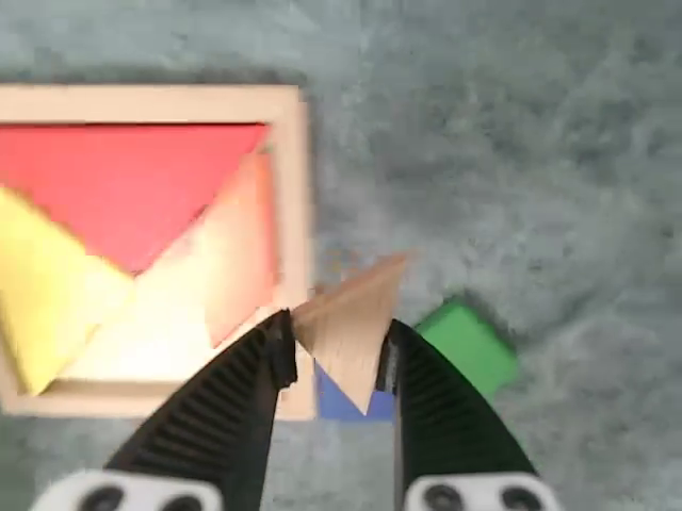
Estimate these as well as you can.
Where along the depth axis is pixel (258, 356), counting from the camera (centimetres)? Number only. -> 10.7
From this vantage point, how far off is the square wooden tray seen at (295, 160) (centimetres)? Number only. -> 14.3
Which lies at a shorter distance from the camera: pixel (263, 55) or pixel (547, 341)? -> pixel (263, 55)
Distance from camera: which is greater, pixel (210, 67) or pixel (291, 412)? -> pixel (291, 412)
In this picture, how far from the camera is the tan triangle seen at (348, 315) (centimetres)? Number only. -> 12.2
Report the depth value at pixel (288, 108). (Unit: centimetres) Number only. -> 13.7
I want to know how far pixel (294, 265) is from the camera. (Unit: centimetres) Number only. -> 15.7
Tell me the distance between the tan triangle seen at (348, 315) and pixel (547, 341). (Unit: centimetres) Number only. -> 9.0
